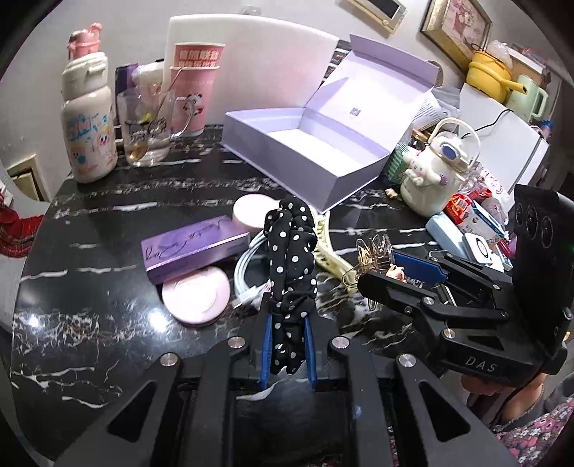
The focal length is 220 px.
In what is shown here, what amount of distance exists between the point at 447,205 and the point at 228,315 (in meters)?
0.500

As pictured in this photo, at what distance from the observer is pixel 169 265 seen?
150mm

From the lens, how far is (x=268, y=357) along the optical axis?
0.078m

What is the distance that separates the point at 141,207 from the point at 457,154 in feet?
1.474

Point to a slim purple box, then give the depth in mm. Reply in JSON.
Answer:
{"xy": [193, 248], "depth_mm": 159}

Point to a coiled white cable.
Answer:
[247, 273]

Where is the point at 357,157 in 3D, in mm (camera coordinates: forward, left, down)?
(417, -148, -179)

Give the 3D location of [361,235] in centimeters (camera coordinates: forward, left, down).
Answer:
(27.2, -9.7, -1.0)

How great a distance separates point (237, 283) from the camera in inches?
6.91

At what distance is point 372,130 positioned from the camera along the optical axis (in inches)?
14.96

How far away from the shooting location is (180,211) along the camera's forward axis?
0.223 m

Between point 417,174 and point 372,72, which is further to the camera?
point 372,72

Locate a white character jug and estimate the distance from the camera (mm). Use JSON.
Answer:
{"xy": [434, 179], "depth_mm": 279}

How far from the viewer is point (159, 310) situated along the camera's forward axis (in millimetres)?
149

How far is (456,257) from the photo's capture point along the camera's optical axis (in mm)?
159

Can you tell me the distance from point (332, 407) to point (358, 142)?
1.447ft

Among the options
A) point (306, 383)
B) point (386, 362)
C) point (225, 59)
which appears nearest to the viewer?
point (386, 362)

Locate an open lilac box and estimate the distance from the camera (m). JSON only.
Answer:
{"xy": [323, 154], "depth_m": 0.403}

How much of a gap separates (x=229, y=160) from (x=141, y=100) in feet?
0.544

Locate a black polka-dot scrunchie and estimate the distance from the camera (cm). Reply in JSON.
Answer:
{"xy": [291, 273], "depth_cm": 10.7}

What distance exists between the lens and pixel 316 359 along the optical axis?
0.238 feet

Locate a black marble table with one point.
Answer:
(89, 316)

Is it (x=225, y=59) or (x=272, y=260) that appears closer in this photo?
(x=272, y=260)
